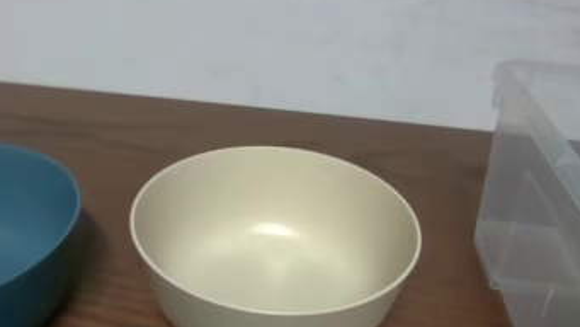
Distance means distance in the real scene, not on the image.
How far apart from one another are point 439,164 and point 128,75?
0.344 metres

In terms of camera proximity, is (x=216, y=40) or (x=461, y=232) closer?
(x=461, y=232)

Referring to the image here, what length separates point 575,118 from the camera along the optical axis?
1.302 ft

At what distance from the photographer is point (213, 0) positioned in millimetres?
567

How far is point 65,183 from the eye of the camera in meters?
0.320

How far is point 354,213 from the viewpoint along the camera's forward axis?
1.195ft

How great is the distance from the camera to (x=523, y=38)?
56.6 centimetres

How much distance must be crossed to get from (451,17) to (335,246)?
0.305 m

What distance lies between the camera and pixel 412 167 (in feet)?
1.728

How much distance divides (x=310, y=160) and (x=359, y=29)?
0.784ft

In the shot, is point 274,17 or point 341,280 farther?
point 274,17

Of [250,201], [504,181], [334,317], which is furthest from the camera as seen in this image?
[250,201]

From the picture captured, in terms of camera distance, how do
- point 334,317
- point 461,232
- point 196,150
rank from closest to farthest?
point 334,317
point 461,232
point 196,150

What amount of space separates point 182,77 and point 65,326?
0.353 metres

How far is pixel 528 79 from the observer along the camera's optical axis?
1.227ft

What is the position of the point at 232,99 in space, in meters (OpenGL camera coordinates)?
(-0.064, 0.070, -0.618)

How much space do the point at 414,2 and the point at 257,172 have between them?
0.910 feet

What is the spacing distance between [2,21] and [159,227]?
1.305ft

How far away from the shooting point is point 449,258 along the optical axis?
403 mm

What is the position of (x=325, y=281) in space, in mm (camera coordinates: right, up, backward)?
(23, -77, -354)

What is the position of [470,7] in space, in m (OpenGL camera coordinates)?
(0.178, 0.153, -0.556)

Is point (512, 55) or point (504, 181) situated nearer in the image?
point (504, 181)

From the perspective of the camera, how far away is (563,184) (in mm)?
243
